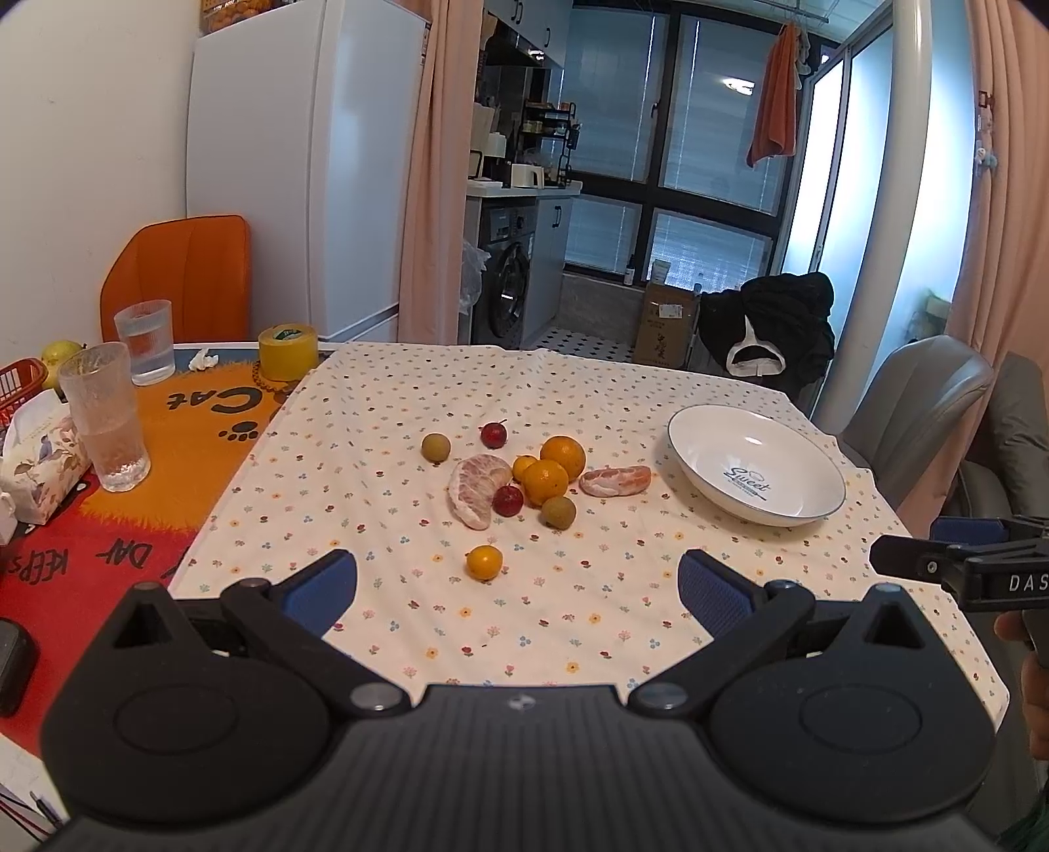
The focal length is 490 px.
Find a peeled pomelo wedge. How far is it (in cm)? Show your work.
Pixel: (482, 474)
Endpoints: (451, 476), (493, 497)
Size in pixels = √((493 - 451)² + (497 - 476)²) = 47 px
Physical size ≈ 3.9 cm
Depth = focal length · physical size / size in pixels = 490 · 3.9 / 47 = 40.7 cm
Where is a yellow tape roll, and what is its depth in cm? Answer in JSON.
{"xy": [286, 347], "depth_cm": 54.7}
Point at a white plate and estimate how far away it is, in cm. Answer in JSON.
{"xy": [752, 465], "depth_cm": 50.6}
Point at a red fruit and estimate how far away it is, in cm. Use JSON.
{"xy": [508, 501], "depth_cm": 39.7}
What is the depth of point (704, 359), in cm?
141.0
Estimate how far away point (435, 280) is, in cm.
135.9
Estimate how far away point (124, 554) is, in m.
0.291
